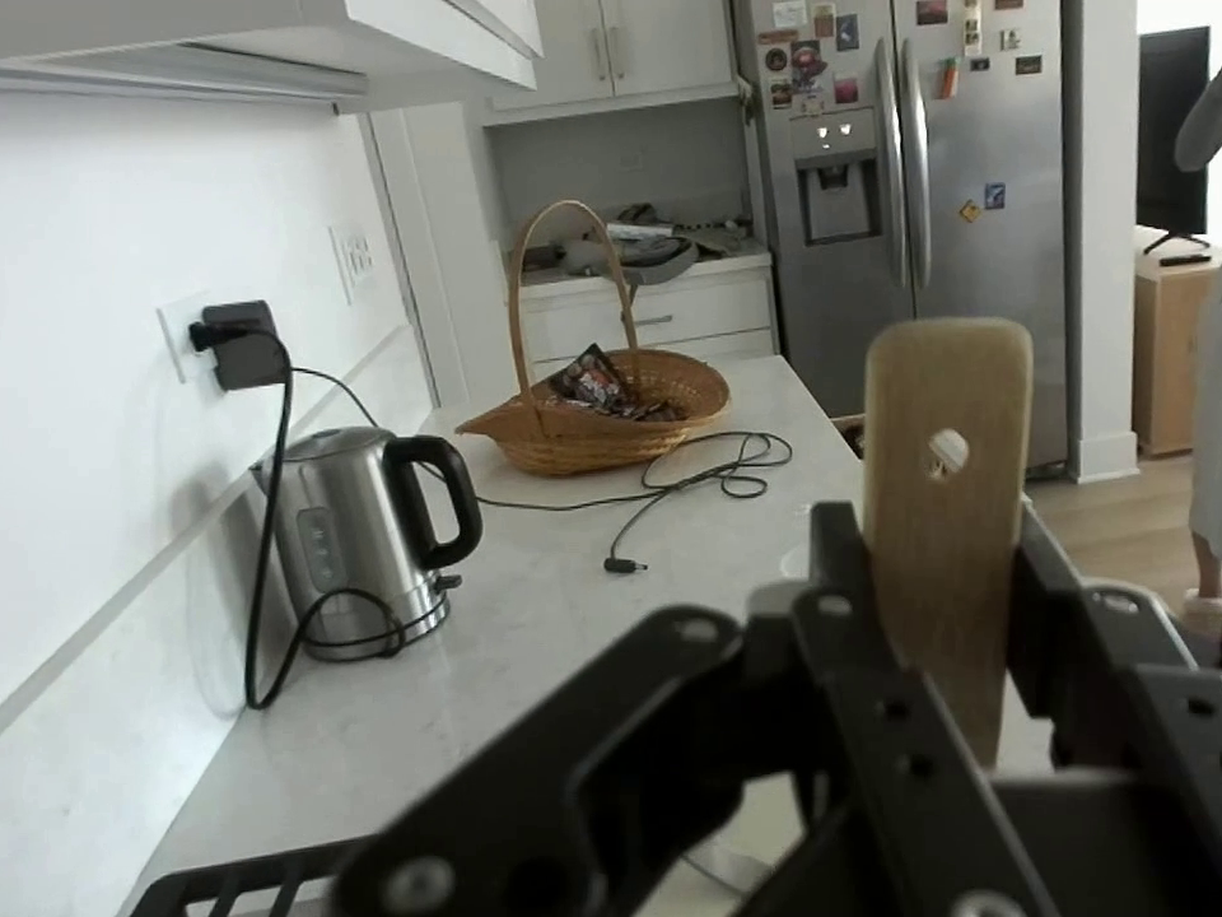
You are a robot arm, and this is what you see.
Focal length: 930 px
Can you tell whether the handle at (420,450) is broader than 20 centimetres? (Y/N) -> N
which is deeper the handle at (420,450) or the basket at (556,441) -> basket
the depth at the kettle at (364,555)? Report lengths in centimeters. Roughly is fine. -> 83
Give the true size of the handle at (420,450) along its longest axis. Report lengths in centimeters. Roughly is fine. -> 12
